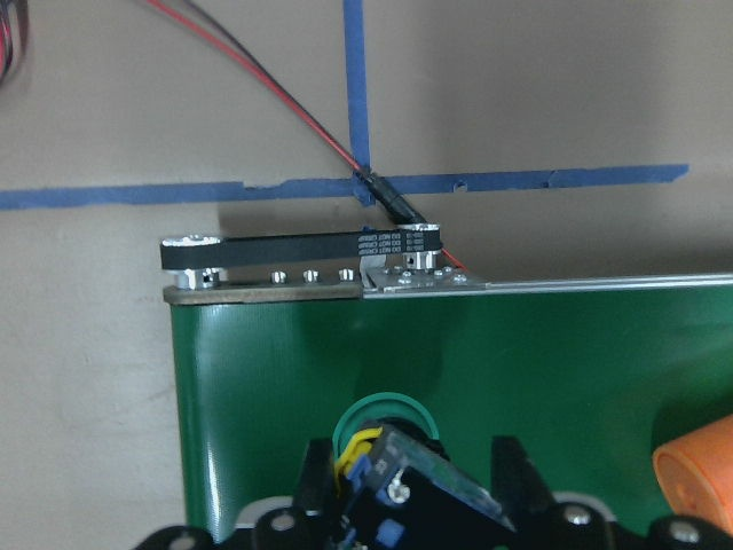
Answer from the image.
1. does the green-capped button at (381,409) exceed 34 centimeters in distance from the camera
no
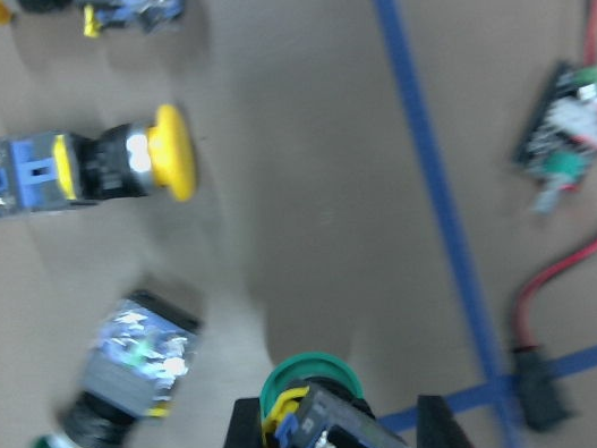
2. does the green-capped button at (309,399) exceed 20 centimeters in distance from the camera
no
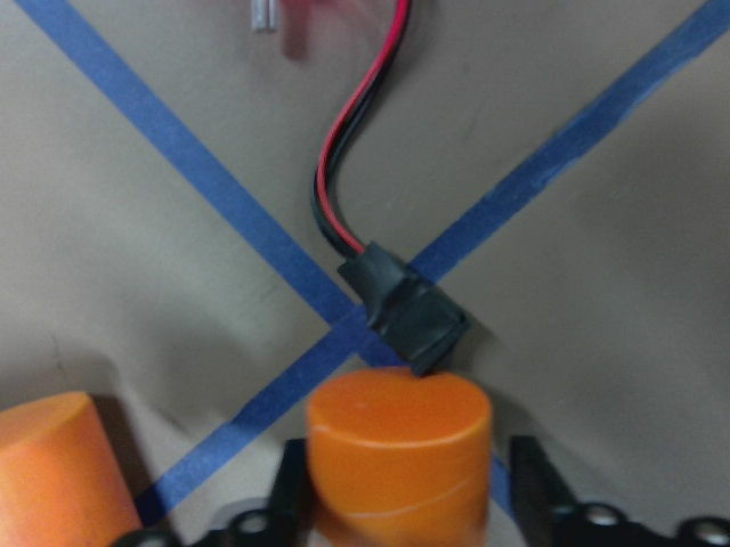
3. does the orange cylinder at (398,450) exceed 20 centimeters in distance from the camera
no
